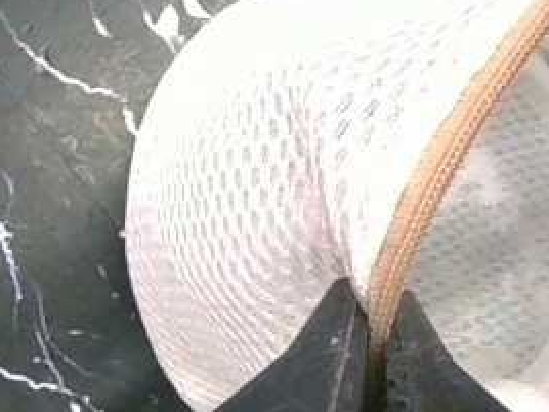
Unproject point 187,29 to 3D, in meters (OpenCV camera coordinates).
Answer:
(-0.026, -0.054, 0.278)

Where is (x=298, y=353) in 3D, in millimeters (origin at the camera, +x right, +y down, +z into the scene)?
(3, 18, 107)

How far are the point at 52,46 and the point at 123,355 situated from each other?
95 mm

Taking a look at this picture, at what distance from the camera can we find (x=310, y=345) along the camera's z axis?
110 mm

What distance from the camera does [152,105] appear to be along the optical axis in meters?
0.271

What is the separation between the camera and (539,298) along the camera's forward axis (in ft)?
0.818

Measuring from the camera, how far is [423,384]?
0.313 ft

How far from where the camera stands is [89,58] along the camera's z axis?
274mm

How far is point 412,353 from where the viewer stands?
4.12 inches

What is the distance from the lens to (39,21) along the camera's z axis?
10.70 inches

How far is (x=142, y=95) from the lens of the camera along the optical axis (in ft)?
0.908

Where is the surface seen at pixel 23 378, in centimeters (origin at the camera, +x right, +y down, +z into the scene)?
(-7.3, 5.1, 27.4)

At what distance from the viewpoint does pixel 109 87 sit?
275 millimetres
